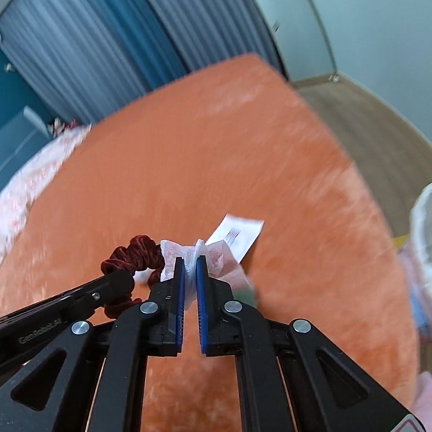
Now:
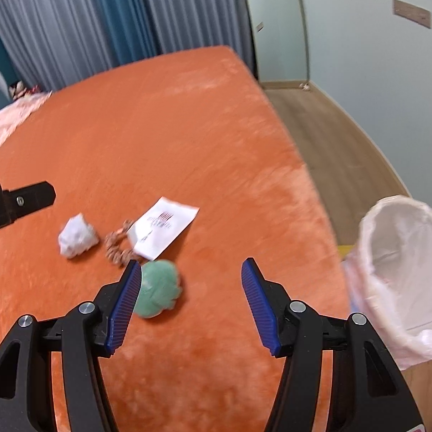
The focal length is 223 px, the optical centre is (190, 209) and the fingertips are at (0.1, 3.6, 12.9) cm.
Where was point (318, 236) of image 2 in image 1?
[375, 232]
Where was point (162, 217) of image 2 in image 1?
[231, 234]
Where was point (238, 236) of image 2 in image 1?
[303, 243]
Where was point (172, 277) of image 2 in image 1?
[248, 290]
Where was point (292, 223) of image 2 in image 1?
[350, 223]
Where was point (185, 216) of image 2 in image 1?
[252, 230]
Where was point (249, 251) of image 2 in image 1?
[315, 256]
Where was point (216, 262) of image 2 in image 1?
[286, 270]
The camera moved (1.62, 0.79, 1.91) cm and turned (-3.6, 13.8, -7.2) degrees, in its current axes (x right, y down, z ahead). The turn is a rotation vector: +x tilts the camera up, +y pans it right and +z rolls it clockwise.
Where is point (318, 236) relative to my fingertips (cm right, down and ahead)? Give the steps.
Match in image 1: (375, 232)
Lens distortion: too large to triangulate
Estimated depth ≈ 26.1 cm
Right of the camera ≈ 17.2 cm
Down from the camera ≈ 3.5 cm
Offset = (right, down, depth) - fingertips = (17.2, 3.5, 26.1) - (0.1, 3.6, 12.9) = (17.1, -0.1, 13.2) cm
Between the fingers? no
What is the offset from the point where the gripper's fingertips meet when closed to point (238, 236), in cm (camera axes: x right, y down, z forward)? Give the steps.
Match in image 1: (303, 243)
Lens distortion: too large to triangulate
Estimated depth ≈ 28.4 cm
Right of the camera ≈ 6.3 cm
Down from the camera ≈ 3.5 cm
Offset = (right, down, depth) - fingertips = (6.3, 3.5, 28.4) - (0.1, 3.6, 12.9) = (6.2, -0.1, 15.5) cm
Between the fingers? no
